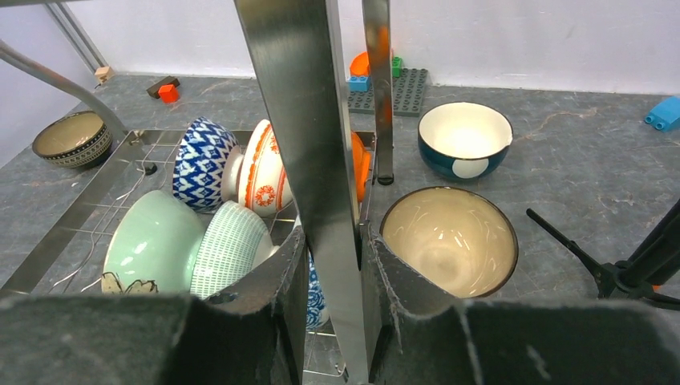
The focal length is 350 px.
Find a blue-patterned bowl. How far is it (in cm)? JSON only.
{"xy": [204, 164], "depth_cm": 35.4}
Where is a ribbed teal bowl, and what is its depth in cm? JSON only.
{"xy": [233, 249], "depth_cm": 26.8}
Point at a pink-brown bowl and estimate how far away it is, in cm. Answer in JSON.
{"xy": [449, 241], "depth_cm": 37.9}
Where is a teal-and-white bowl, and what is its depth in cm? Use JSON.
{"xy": [465, 140], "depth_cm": 46.1}
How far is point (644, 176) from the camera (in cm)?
42.9
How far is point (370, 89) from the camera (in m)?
0.607
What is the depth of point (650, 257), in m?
0.273
